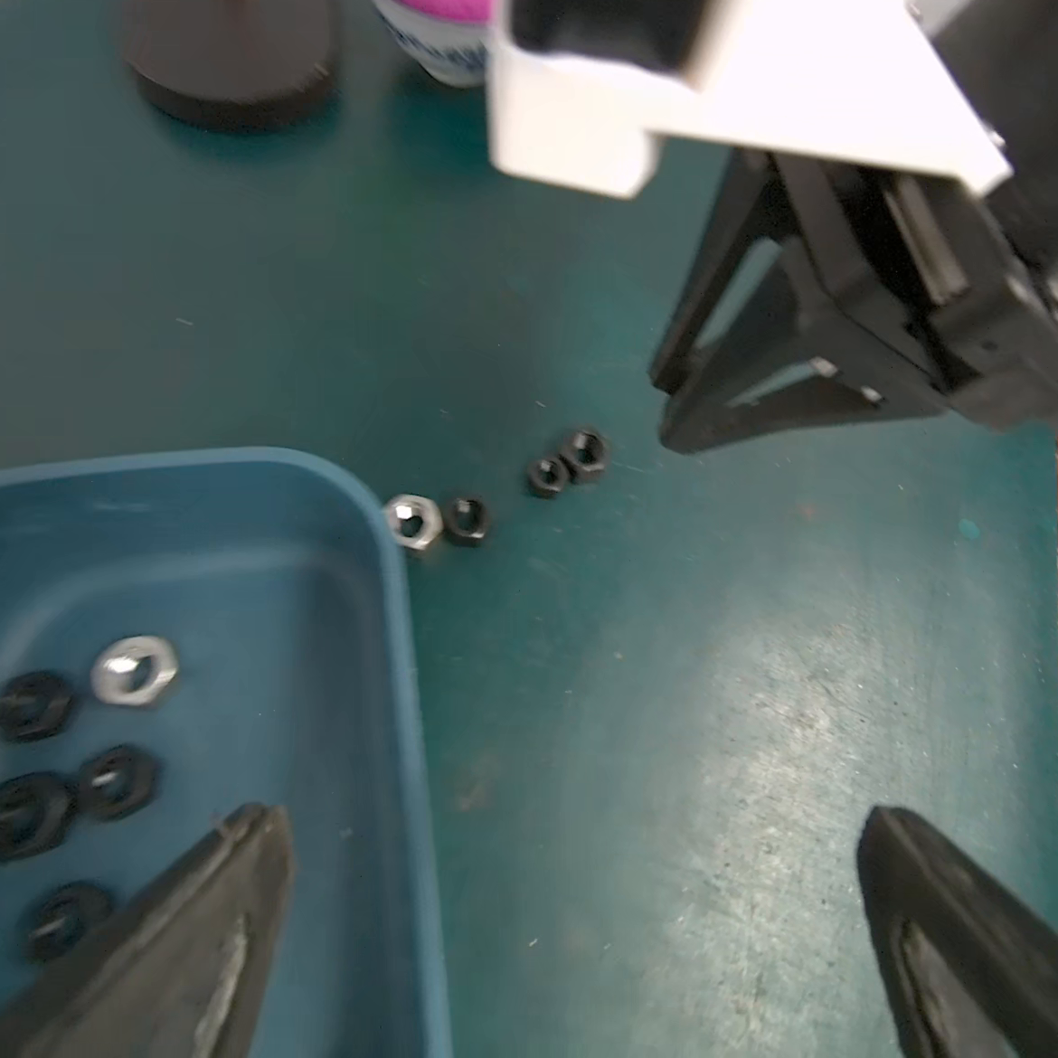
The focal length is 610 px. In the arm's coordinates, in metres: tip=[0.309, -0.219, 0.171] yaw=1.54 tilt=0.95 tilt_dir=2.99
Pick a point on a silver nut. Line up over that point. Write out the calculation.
Silver nut: pixel (136, 667)
Where the gripper would land: (505, 837)
Error right in the picture ~ -0.143 m
Error up in the picture ~ 0.053 m
Picture right, in the arm's axes = (cos(yaw), sin(yaw)) = (cos(1.54), sin(1.54)) = (0.031, 1.000)
Picture up, in the arm's axes = (-sin(yaw), cos(yaw)) = (-1.000, 0.031)
Move = error right * picture right + error up * picture up = -0.143 * (0.031, 1.000) + 0.053 * (-1.000, 0.031) = (-0.057, -0.141) m
Goal = tip + move = (0.309, -0.219) + (-0.057, -0.141) = (0.252, -0.360) m
Distance to move = sqrt((-0.057)**2 + (-0.141)**2) = 0.152 m
Lined up before the move (within 0.02 m)? 0.152 >= 0.02, so no
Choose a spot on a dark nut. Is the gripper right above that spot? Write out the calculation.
Dark nut: pixel (33, 702)
Where the gripper would land: (505, 837)
Error right in the picture ~ -0.171 m
Error up in the picture ~ 0.040 m
Picture right, in the arm's axes = (cos(yaw), sin(yaw)) = (cos(1.54), sin(1.54)) = (0.031, 1.000)
Picture up, in the arm's axes = (-sin(yaw), cos(yaw)) = (-1.000, 0.031)
Move = error right * picture right + error up * picture up = -0.171 * (0.031, 1.000) + 0.040 * (-1.000, 0.031) = (-0.045, -0.170) m
Goal = tip + move = (0.309, -0.219) + (-0.045, -0.170) = (0.264, -0.389) m
Distance to move = sqrt((-0.045)**2 + (-0.170)**2) = 0.176 m
Lined up (within 0.02 m)? 0.176 >= 0.02, so no
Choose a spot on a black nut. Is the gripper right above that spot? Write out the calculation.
Black nut: pixel (21, 818)
Where the gripper would land: (505, 837)
Error right in the picture ~ -0.162 m
Error up in the picture ~ 0.004 m
Picture right, in the arm's axes = (cos(yaw), sin(yaw)) = (cos(1.54), sin(1.54)) = (0.031, 1.000)
Picture up, in the arm's axes = (-sin(yaw), cos(yaw)) = (-1.000, 0.031)
Move = error right * picture right + error up * picture up = -0.162 * (0.031, 1.000) + 0.004 * (-1.000, 0.031) = (-0.009, -0.162) m
Goal = tip + move = (0.309, -0.219) + (-0.009, -0.162) = (0.300, -0.381) m
Distance to move = sqrt((-0.009)**2 + (-0.162)**2) = 0.162 m
Lined up (within 0.02 m)? 0.162 >= 0.02, so no
